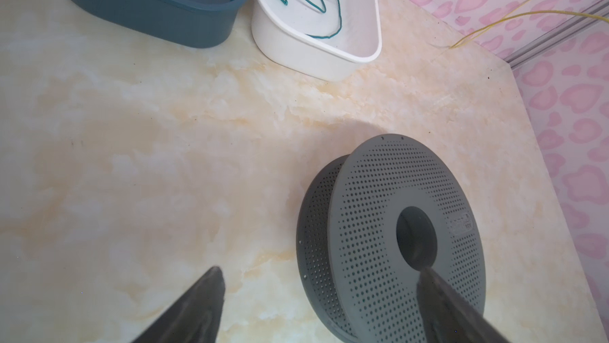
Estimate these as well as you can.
To come in line with the stationary gripper, must the grey spool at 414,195 move to the left?
=> Yep.
Which sideways move, left or right, lines the gripper up with the white bin at 328,58?
=> Right.
In the displayed image, does the white bin at 328,58 lie down or up relative to the grey spool?
=> Up.
